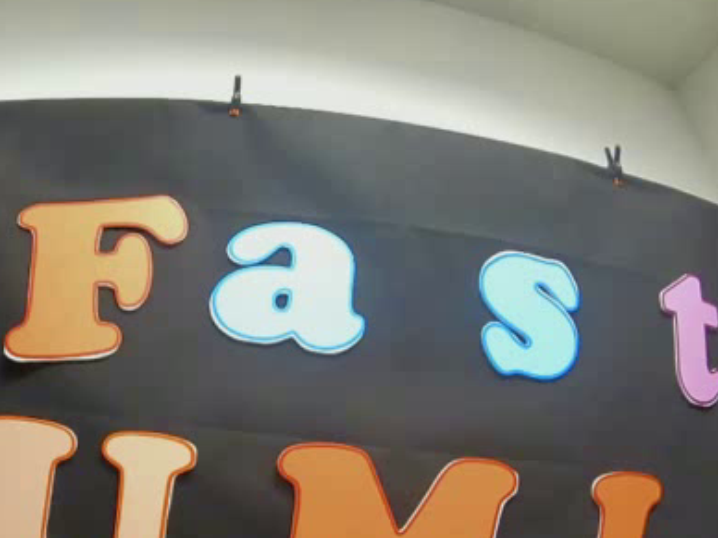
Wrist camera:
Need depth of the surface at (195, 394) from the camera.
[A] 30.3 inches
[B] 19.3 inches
A
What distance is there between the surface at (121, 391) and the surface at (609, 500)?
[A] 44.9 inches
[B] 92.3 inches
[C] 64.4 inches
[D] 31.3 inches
D
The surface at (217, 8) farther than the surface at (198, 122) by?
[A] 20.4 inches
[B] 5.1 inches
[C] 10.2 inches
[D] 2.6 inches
A
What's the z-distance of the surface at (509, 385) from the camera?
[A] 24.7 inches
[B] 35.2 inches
B
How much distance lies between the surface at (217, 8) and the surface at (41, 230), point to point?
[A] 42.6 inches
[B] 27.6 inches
A
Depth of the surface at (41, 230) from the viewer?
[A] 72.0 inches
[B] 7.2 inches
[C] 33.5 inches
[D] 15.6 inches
C
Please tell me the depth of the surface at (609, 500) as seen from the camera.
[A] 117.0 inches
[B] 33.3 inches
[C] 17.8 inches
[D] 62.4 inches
B
